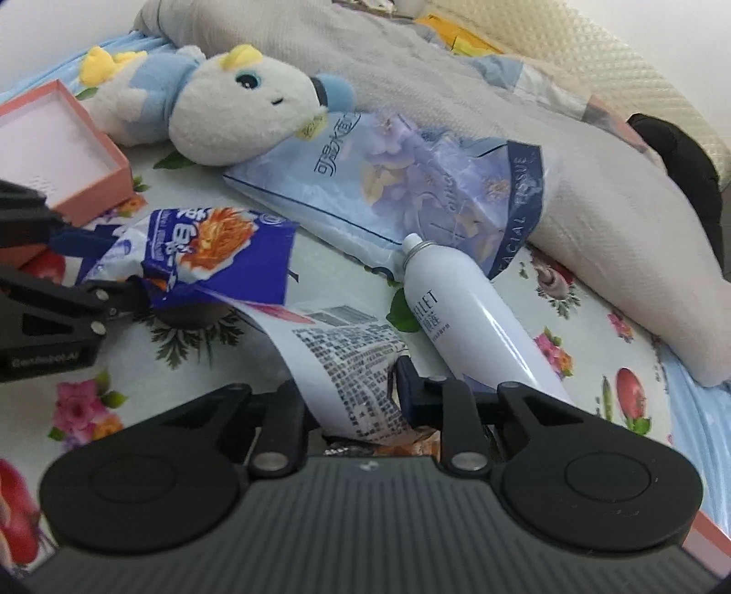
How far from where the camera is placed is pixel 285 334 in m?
0.10

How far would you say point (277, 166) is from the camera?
0.25 metres

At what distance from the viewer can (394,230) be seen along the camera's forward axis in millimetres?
275

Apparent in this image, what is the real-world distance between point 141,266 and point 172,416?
14.1cm

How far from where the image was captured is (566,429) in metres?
0.06

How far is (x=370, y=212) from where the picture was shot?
27.5 centimetres

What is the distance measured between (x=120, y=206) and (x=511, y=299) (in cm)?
36.3

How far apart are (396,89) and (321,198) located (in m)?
0.19

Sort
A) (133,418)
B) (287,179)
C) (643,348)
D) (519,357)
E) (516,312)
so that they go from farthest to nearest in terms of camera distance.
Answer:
(643,348) → (516,312) → (287,179) → (519,357) → (133,418)

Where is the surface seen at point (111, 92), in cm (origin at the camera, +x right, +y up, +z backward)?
(-23.3, 17.1, -19.9)

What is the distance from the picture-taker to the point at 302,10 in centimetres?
41.6

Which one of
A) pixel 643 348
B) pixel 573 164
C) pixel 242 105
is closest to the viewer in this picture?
pixel 242 105

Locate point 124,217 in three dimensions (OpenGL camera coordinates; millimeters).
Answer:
(-199, 53, -217)

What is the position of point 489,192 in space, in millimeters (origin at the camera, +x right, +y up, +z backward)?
(91, 70, -244)

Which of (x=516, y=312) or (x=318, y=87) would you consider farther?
(x=516, y=312)

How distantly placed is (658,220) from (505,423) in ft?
1.87

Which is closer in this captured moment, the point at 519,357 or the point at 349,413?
the point at 349,413

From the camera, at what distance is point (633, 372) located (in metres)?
0.31

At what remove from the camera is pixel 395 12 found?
1354 mm

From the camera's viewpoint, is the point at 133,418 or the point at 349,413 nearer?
the point at 349,413

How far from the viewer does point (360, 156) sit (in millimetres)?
265

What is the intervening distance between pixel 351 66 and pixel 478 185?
249mm

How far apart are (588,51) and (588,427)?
1759 millimetres
